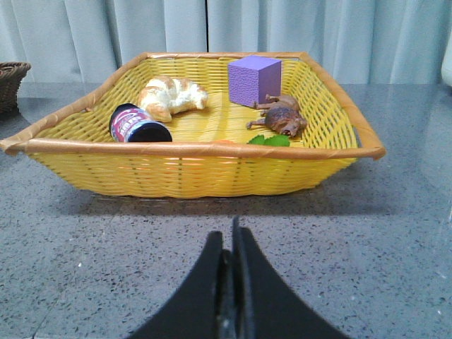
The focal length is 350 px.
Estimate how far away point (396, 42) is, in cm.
69.0
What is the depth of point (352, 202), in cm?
30.7
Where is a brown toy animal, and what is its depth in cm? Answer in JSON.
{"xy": [283, 118], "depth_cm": 42.5}
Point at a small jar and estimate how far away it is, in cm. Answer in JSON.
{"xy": [132, 125], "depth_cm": 34.7}
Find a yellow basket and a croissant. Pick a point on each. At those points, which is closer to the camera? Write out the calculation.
Yellow basket: at (193, 166), depth ≈ 26.6 cm
Croissant: at (167, 95), depth ≈ 48.7 cm
Comparison: 26.6 < 48.7
Answer: yellow basket
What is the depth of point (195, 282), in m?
0.081
